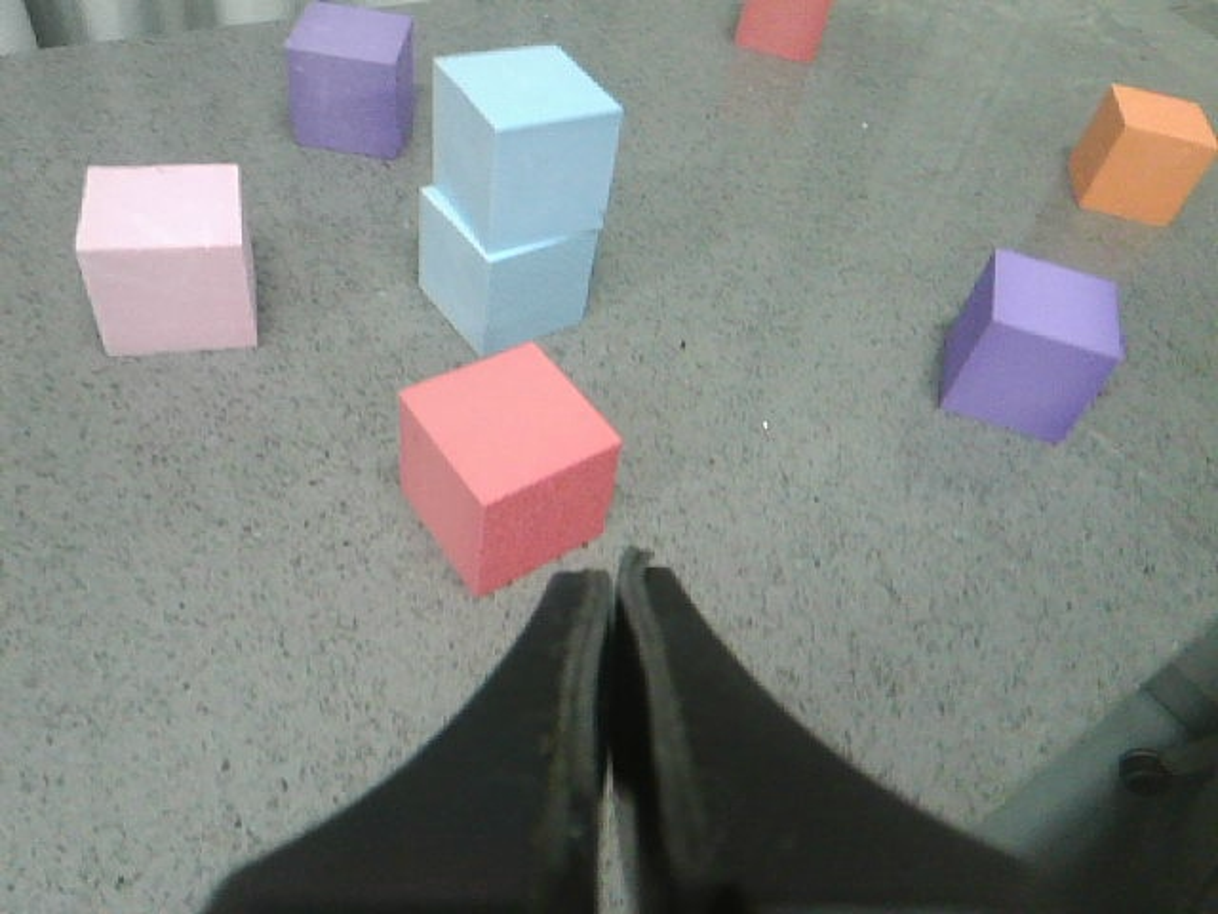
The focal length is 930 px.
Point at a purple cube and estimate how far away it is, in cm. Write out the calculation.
Position in the image: (1034, 341)
Edges: (1010, 427), (1060, 267)
Size in pixels = √((1060 − 1010)² + (427 − 267)²) = 168 px
Real size ≈ 8.1 cm
Distance = focal length × real size ÷ size in pixels = 930 × 8.1 ÷ 168 = 44.8 cm
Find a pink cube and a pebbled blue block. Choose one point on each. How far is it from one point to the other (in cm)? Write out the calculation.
Pink cube: pixel (509, 457), depth ≈ 32.7 cm
Pebbled blue block: pixel (526, 128), depth ≈ 36.9 cm
Gap in the image plane ≈ 12.8 cm
Depth gap = 36.9 − 32.7 = 4.2 cm
Total distance = √(gap in the image plane² + depth gap²) = √(12.8² + 4.2²) = 13.5 cm
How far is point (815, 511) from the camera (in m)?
0.41
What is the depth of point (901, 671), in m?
0.36
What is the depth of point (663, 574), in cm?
11.3
